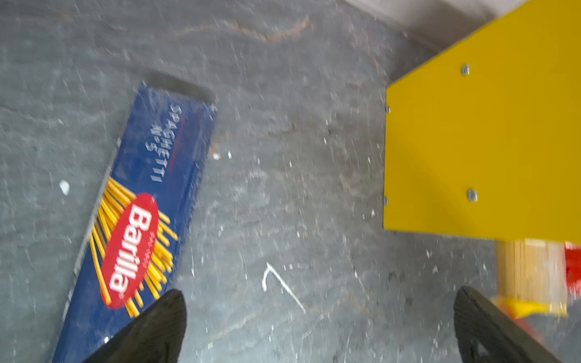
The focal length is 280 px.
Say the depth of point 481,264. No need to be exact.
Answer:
44 cm
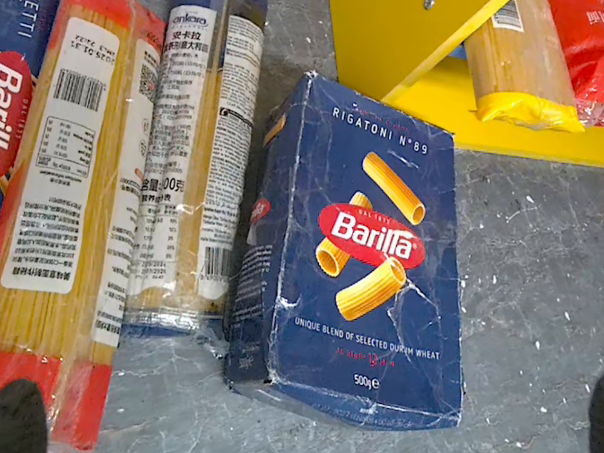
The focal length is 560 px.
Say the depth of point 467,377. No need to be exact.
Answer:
48 cm
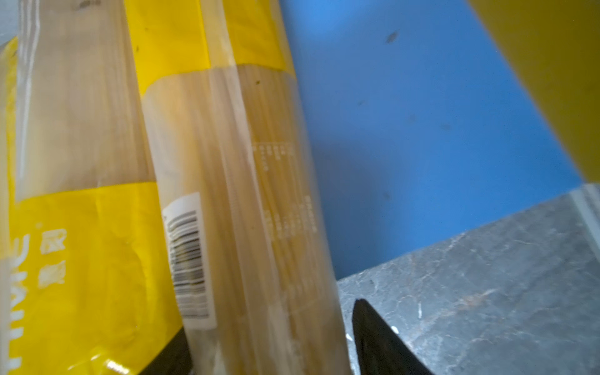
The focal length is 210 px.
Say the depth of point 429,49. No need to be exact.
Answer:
10 cm
